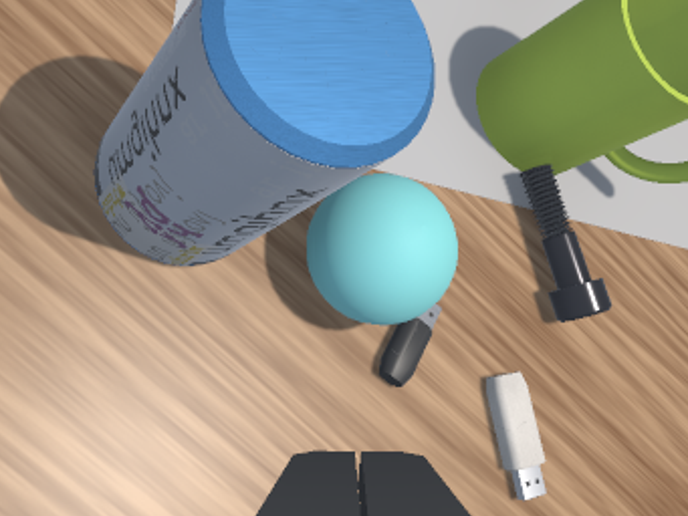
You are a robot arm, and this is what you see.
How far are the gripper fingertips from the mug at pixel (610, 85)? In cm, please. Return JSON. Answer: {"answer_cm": 25.4}
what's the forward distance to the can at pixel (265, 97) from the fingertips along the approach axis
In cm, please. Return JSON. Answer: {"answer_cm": 9.4}
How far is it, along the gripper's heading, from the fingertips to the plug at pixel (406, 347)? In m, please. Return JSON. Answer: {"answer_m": 0.155}
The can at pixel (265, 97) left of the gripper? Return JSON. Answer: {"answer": true}
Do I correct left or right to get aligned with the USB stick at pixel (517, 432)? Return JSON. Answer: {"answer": "right"}
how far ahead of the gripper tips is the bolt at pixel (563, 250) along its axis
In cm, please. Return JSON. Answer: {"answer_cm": 20.9}
